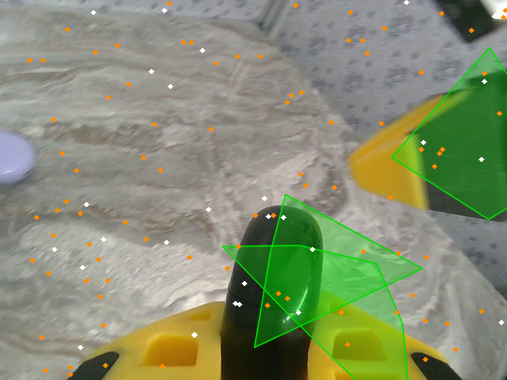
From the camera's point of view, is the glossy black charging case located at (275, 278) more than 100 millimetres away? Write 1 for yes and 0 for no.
0
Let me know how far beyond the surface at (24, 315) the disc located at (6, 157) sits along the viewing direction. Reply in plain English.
The gap is 37 millimetres.
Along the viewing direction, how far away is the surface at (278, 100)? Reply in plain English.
About 558 millimetres.
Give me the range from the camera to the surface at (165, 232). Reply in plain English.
That's 317 millimetres.
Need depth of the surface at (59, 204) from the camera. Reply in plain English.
285 millimetres or so.
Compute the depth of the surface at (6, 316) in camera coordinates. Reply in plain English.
Roughly 224 millimetres from the viewpoint.
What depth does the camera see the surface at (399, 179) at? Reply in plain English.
I'd say 139 millimetres.
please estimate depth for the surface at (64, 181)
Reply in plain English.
The surface at (64, 181) sits about 299 millimetres away.
